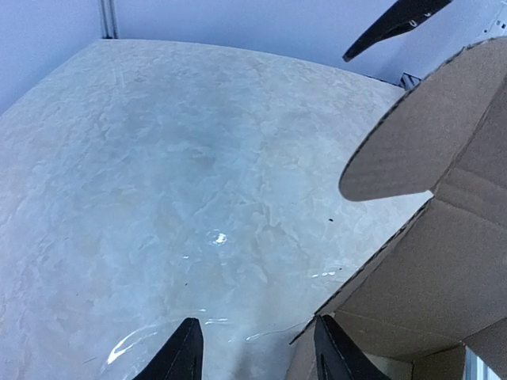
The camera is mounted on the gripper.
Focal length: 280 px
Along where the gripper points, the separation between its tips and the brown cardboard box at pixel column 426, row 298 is 2.0 cm.
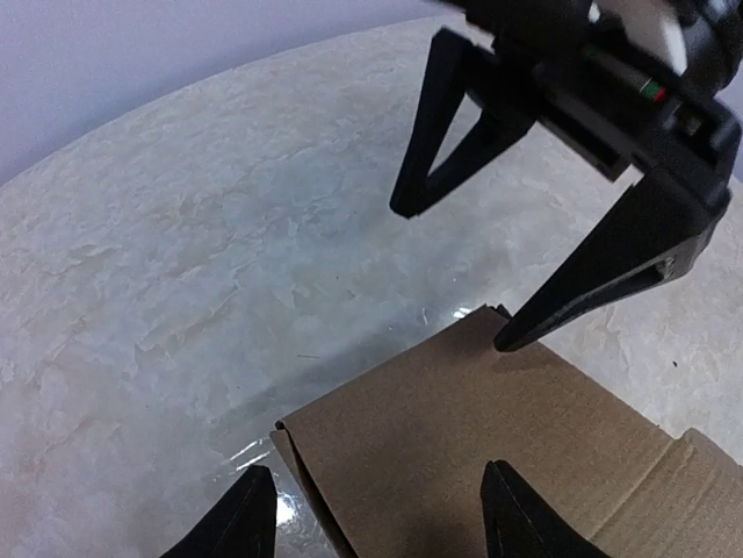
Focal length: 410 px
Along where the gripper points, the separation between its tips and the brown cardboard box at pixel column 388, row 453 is 3.1 cm.
